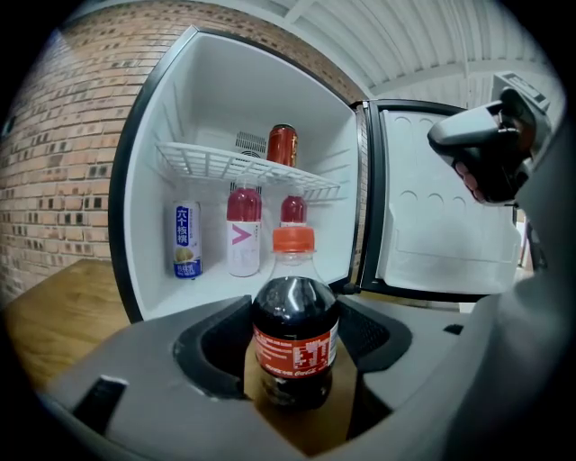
Measured from the camera, the point at (257, 151) is 35 cm away.
Measured from the camera, the blue-and-white can near (186, 239) is 19 cm away.
Measured from the camera, the red can near (283, 144) is 25 cm away.
